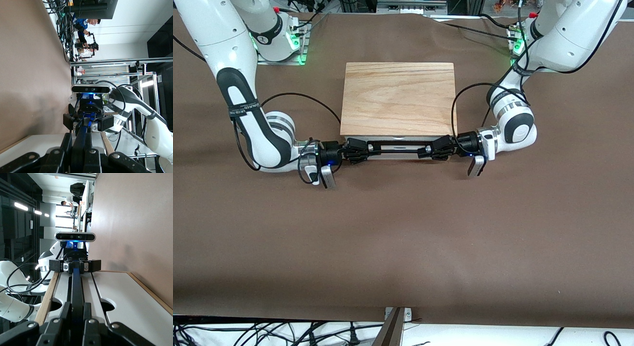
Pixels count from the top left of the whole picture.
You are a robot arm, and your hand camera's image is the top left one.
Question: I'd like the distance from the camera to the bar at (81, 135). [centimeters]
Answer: From where the picture was taken, the bar at (81, 135) is about 16.1 cm away.

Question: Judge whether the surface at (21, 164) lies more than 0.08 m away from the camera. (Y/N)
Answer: Y

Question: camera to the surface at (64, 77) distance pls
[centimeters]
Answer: From where the picture was taken, the surface at (64, 77) is about 104.5 cm away.

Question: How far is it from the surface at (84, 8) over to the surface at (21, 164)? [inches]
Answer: The surface at (84, 8) and the surface at (21, 164) are 39.6 in apart.

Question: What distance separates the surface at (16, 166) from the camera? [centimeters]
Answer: The z-distance from the camera to the surface at (16, 166) is 9.6 cm.

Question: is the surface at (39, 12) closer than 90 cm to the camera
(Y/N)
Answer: Y

